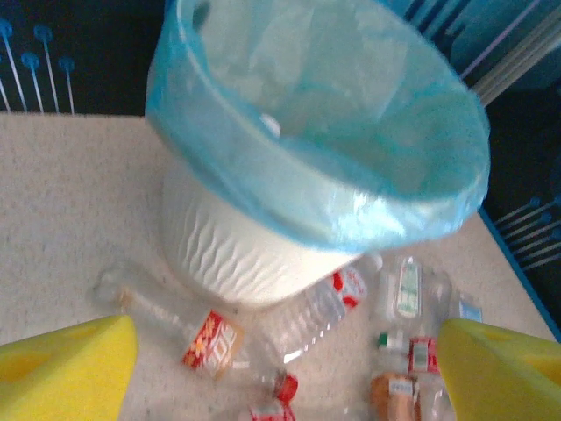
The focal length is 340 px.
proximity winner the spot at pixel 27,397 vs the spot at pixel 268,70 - The spot at pixel 27,397.
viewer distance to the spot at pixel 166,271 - 426mm.
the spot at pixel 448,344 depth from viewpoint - 87mm.
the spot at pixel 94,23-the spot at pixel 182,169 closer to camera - The spot at pixel 182,169.
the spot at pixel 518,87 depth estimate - 691mm.
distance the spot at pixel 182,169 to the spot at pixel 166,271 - 205mm.
